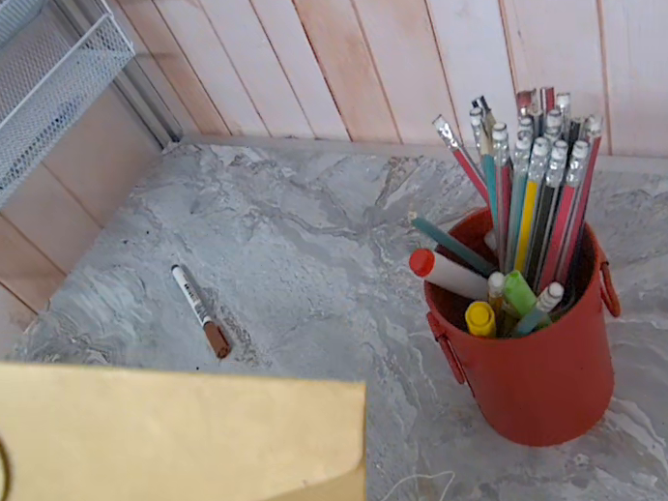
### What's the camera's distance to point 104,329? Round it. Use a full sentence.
Along the camera's viewing axis, point 104,329 is 68 cm out.

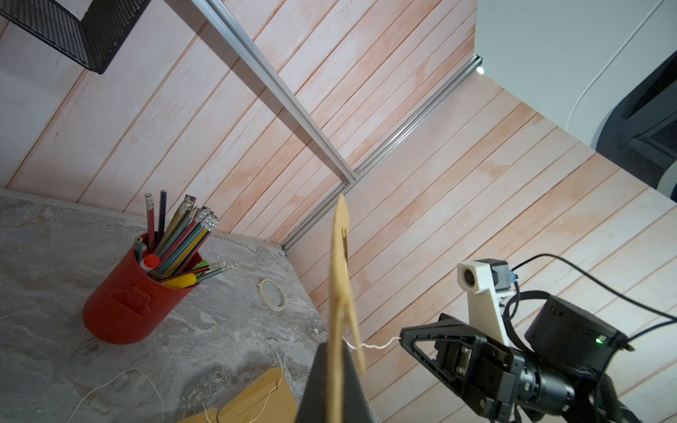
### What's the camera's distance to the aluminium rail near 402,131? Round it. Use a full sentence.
Along the camera's viewing axis, the aluminium rail near 402,131 is 85 cm out.

